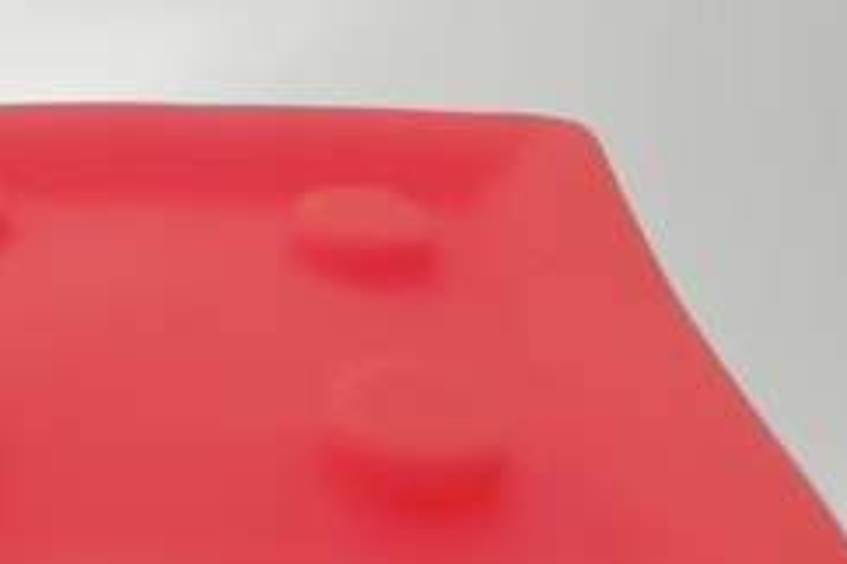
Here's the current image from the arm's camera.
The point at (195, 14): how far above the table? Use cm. 0.0
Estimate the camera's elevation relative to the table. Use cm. 23.6
